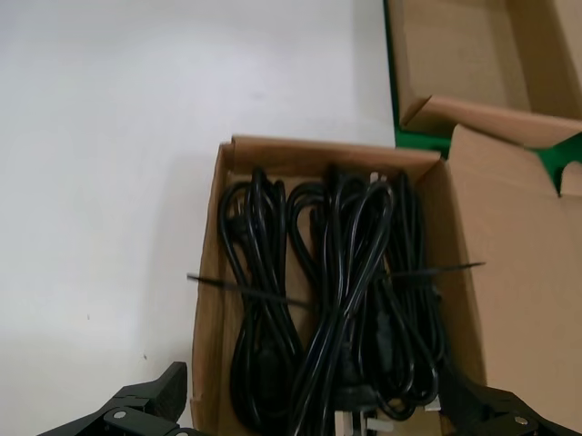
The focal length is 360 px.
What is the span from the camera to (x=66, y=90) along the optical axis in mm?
322

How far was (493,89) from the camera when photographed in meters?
0.416

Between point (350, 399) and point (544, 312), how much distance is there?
19.8 cm

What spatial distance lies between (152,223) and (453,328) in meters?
0.257

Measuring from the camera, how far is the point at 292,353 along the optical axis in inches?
9.57

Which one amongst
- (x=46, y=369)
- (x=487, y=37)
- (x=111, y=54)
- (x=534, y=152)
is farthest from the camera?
(x=487, y=37)

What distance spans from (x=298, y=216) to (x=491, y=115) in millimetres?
208

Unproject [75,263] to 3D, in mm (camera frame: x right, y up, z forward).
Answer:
(-171, -34, 277)

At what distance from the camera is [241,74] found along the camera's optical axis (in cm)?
35.9

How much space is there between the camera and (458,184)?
0.301 m

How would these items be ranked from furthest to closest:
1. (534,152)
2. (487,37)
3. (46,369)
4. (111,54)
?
(487,37) > (534,152) > (111,54) > (46,369)

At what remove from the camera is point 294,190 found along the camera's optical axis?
315 mm

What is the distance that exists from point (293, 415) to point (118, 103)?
300 millimetres

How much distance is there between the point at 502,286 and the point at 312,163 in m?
0.183

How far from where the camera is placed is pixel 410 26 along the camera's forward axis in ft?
1.392

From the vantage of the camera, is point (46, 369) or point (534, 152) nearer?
point (46, 369)

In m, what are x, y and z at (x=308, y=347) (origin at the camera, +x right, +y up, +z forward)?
(0.010, -0.082, 0.229)

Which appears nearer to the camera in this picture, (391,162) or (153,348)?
(153,348)

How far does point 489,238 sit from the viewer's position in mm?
296

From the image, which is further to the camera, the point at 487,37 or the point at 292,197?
the point at 487,37

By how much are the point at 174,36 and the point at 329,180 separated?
0.722 feet

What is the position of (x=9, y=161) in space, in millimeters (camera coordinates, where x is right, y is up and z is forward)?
(-236, 50, 294)

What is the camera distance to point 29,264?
272mm
